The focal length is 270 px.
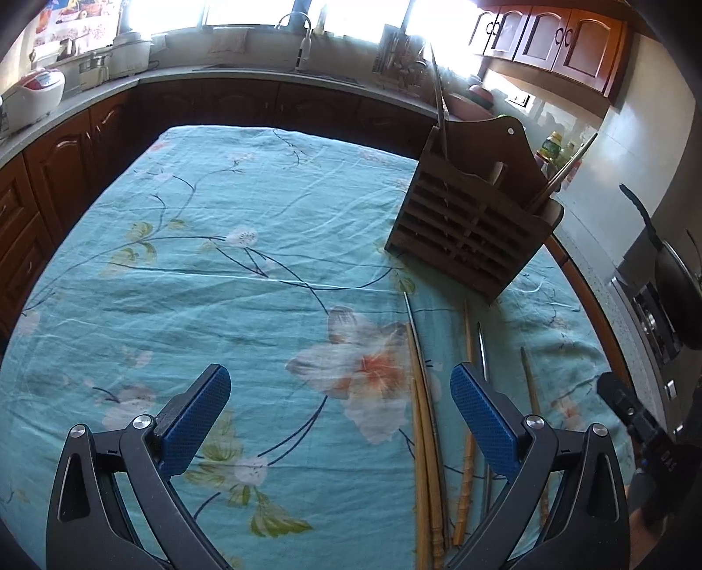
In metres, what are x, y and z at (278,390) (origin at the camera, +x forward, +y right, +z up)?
(0.164, -0.038, -0.066)

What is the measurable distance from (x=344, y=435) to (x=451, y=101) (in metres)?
1.757

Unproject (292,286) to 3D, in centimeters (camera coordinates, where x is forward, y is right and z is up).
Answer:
(22.2, -3.8, 0.1)

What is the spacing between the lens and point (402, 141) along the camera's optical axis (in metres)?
1.111

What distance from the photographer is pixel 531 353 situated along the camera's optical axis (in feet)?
0.788

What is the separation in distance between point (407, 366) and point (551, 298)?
0.308 meters

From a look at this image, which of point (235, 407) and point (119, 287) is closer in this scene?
point (235, 407)

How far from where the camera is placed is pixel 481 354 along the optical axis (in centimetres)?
22.3

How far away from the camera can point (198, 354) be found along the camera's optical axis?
16.4 cm

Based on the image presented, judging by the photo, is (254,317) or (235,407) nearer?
(235,407)

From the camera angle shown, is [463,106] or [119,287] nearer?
[119,287]

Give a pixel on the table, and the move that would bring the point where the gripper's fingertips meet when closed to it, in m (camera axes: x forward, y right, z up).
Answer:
(184,246), offset (0.090, -0.141, 0.074)

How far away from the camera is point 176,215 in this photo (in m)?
0.243

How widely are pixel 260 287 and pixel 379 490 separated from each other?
0.174m

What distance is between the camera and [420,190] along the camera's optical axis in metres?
0.234

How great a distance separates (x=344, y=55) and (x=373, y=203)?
144.9cm

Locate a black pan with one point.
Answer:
(676, 281)

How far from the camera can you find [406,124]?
104.2 centimetres

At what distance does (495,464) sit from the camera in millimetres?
63
